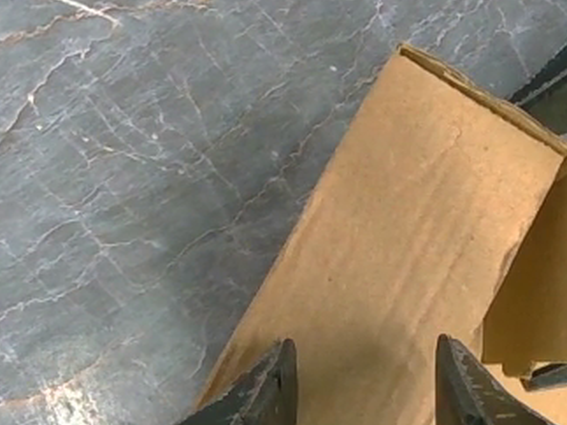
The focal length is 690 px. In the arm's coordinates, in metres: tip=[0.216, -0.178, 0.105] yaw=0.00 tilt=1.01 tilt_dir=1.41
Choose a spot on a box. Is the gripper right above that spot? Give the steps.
Box: at (455, 220)
Where the gripper would land: (356, 360)
Error right in the image ≈ 0.024 m
Error up in the image ≈ 0.033 m
Image right, in the arm's axes = (cos(yaw), sin(yaw)) = (cos(0.00), sin(0.00)) = (1.000, 0.000)
Image up, in the arm's axes = (-sin(yaw), cos(yaw)) = (0.000, 1.000)
Move = error right · image right + error up · image up = 0.024 · (1.000, 0.000) + 0.033 · (0.000, 1.000) = (0.024, 0.033) m
New position = tip + move = (0.216, -0.178) + (0.024, 0.033) = (0.240, -0.145) m
Length of the move = √(0.024² + 0.033²) = 0.041 m
Lined up (within 0.02 m)? 0.041 ≥ 0.02, so no
